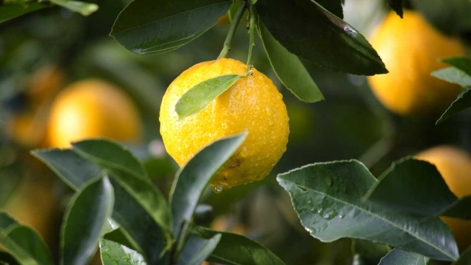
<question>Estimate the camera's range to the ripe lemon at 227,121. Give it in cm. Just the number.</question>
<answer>40.9</answer>
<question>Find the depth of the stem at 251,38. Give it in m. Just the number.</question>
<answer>0.427</answer>
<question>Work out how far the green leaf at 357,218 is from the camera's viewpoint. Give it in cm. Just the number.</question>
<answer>40.8</answer>
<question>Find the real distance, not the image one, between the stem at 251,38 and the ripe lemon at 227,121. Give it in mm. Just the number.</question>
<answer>47</answer>
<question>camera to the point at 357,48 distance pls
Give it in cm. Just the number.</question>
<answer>41.9</answer>
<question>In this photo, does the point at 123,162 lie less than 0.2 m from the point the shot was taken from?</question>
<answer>no</answer>
